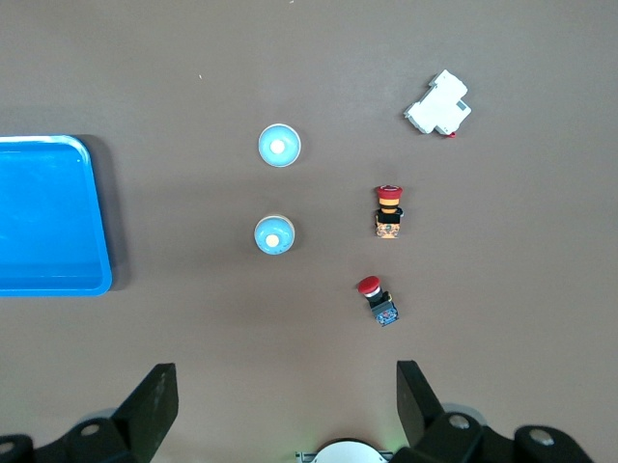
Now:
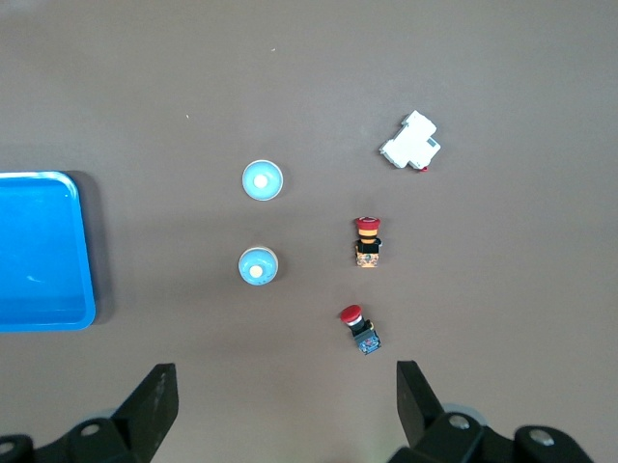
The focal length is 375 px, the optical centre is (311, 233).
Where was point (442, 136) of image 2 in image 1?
[473, 98]
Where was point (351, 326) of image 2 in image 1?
[368, 297]
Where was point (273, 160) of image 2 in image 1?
[291, 124]
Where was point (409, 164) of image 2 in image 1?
[436, 129]
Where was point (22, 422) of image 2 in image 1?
[48, 381]
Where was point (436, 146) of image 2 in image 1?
[467, 109]
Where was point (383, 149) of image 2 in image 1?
[408, 113]
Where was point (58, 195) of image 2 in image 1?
[70, 160]
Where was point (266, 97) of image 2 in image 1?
[283, 55]
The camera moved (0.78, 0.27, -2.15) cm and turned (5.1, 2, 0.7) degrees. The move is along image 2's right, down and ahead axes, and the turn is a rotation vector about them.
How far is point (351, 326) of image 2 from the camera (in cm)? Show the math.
Match in image 1: (368, 297)
Lens distortion: small
With the camera's turn undone = (368, 297) rotated by (-5.1, -2, -0.7) degrees = (357, 331)
Parallax in x = 357 - 351 = 6 px, too small to triangulate
Depth by eye ≈ 61.5 cm
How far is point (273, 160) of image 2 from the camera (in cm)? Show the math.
Match in image 1: (291, 124)
Lens distortion: small
With the camera's turn undone = (291, 124) rotated by (-5.1, -2, -0.7) degrees = (277, 159)
Parallax in x = 277 - 273 = 4 px, too small to triangulate
Depth by eye ≈ 59.3 cm
